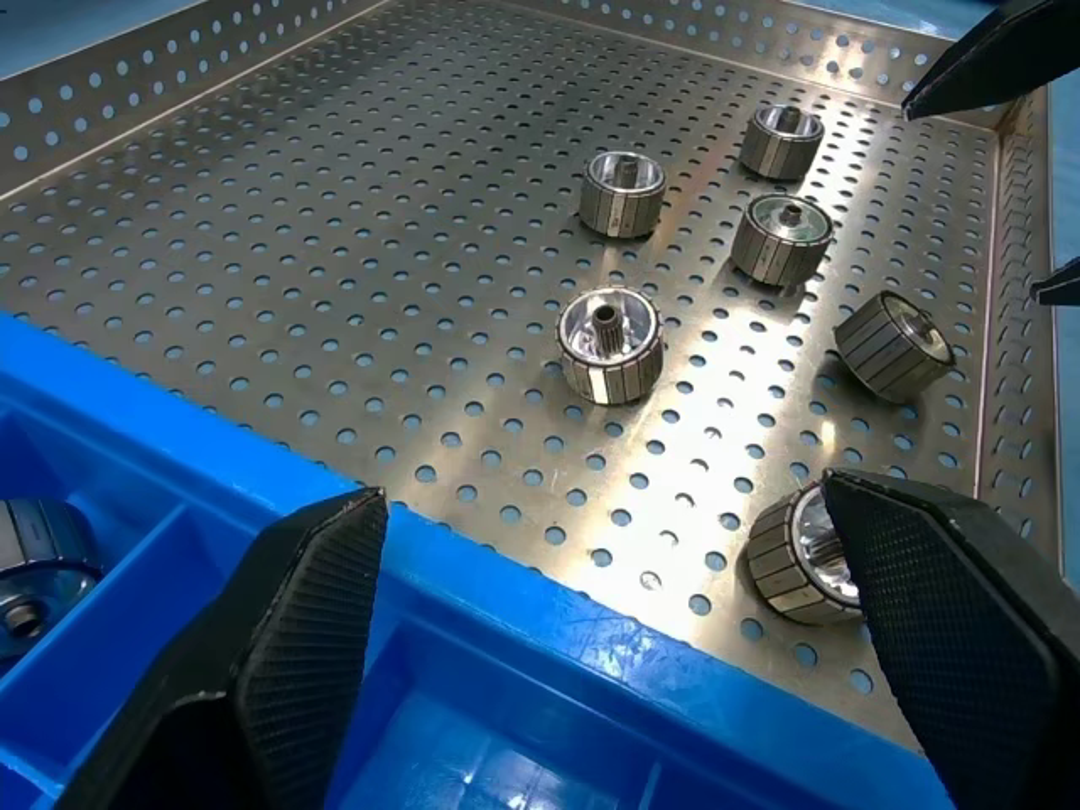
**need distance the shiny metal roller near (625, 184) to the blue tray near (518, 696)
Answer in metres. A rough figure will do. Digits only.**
0.26

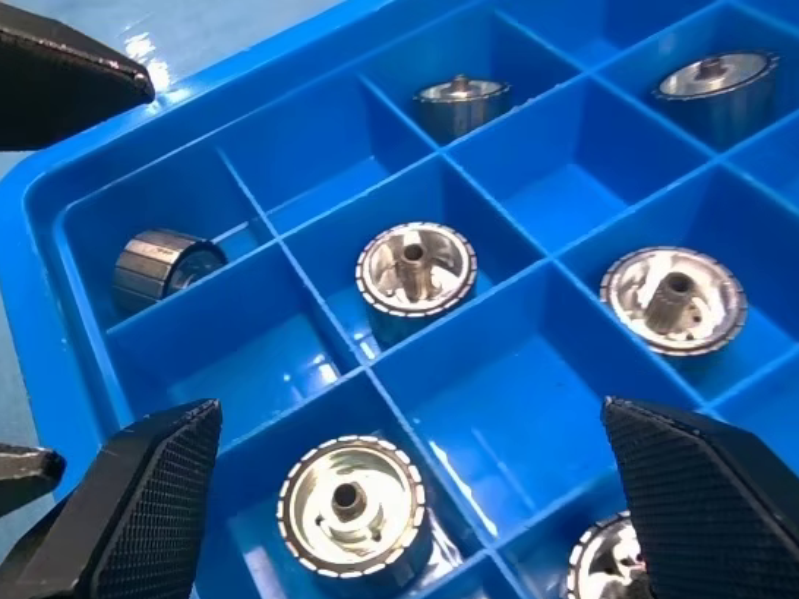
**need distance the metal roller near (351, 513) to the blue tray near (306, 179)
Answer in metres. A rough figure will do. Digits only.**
0.14

